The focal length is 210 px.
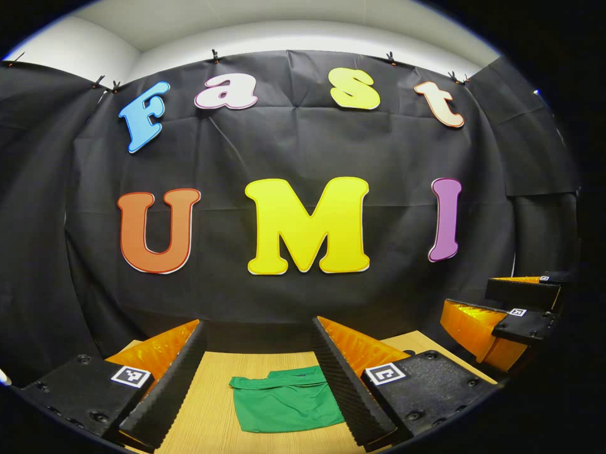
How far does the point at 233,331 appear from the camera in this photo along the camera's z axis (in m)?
0.452

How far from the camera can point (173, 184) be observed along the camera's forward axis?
417 mm

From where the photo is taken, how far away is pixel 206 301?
0.436m

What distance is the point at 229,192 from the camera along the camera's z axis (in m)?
0.440

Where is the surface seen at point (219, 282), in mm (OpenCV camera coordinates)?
(-198, 154, 441)

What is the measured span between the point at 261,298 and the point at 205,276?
15.2cm

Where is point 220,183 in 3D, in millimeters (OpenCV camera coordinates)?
(-190, -117, 435)

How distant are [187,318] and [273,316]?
0.780 ft

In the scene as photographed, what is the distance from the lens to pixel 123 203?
0.383 meters

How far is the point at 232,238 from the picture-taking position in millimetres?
444

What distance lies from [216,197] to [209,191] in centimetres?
2.4

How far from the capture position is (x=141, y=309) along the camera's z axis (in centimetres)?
40.0

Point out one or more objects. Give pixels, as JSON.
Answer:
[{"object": "green shirt", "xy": [286, 400]}, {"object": "wooden table", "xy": [215, 403]}]

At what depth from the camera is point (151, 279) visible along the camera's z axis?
0.407 metres

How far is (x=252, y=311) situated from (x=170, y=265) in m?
0.247
